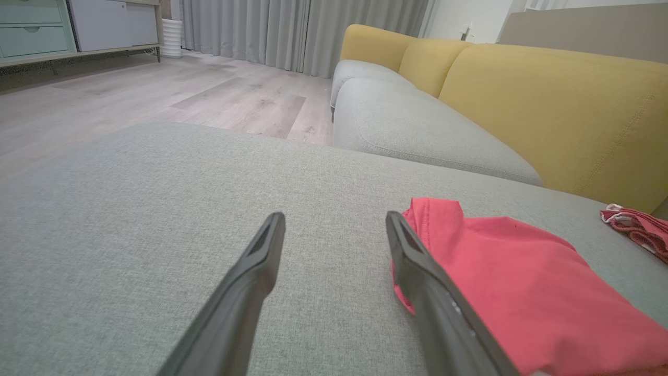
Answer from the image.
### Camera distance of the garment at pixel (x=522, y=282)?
The garment at pixel (x=522, y=282) appears at a camera distance of 196 millimetres.

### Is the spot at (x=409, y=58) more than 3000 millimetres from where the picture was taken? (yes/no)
no

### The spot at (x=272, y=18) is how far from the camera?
The distance from the camera to the spot at (x=272, y=18) is 3101 millimetres.

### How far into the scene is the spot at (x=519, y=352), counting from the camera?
From where the picture was taken, the spot at (x=519, y=352) is about 149 millimetres away.

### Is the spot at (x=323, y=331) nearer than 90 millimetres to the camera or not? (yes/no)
no

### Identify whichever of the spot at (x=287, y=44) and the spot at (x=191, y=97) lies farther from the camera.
Looking at the spot at (x=287, y=44) and the spot at (x=191, y=97), the one further back is the spot at (x=287, y=44).

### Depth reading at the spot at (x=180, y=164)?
From the viewpoint of this photo, the spot at (x=180, y=164) is 309 millimetres away.

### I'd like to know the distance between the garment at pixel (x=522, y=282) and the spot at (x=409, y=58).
The distance of the garment at pixel (x=522, y=282) from the spot at (x=409, y=58) is about 2526 millimetres.

